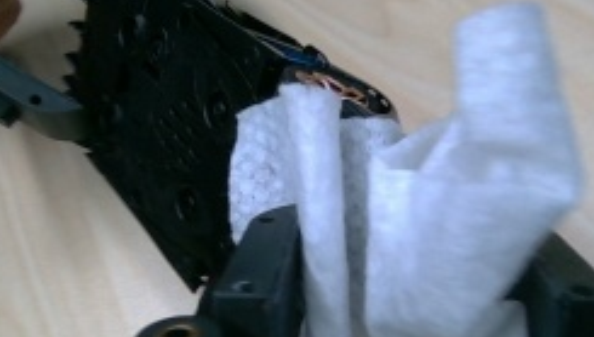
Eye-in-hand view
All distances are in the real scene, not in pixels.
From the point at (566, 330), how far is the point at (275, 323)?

3.8 centimeters.

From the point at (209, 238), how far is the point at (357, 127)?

5.1 centimeters.

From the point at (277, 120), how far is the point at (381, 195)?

2.4 centimeters.

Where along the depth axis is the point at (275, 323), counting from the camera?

6.8 centimeters.

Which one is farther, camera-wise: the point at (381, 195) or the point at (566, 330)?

The point at (381, 195).

